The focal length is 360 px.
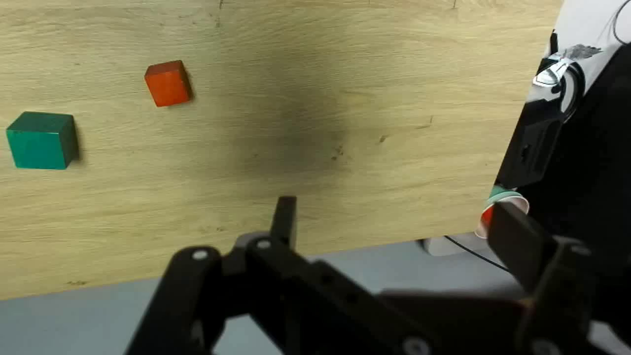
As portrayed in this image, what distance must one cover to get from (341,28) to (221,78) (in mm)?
168

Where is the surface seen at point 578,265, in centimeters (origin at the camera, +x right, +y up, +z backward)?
(7.6, -2.5, -10.6)

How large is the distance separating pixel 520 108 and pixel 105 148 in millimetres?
648

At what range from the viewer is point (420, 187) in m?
0.664

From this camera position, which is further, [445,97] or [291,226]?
[445,97]

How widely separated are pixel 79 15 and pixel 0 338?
955 millimetres

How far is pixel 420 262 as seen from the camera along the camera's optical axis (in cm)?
118.6

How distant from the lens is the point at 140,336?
0.080m

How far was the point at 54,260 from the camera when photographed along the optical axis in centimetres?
56.8

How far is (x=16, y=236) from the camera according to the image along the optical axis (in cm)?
53.0

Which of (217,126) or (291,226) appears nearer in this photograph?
(291,226)

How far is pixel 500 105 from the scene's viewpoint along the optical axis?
23.64 inches

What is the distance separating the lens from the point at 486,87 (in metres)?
0.573

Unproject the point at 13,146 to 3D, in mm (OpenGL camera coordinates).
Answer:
(-351, 38, -418)

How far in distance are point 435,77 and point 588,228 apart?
0.615m

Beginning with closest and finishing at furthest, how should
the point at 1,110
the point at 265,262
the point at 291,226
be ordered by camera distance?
1. the point at 265,262
2. the point at 291,226
3. the point at 1,110

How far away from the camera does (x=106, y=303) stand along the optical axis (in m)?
1.004

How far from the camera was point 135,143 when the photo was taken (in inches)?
19.32

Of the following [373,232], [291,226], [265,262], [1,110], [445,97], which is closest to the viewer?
[265,262]

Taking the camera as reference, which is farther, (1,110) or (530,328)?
(1,110)

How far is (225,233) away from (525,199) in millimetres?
773

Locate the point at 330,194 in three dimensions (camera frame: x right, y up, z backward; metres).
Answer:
(0.021, -0.026, -0.622)

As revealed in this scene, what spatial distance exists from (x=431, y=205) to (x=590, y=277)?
0.622 m
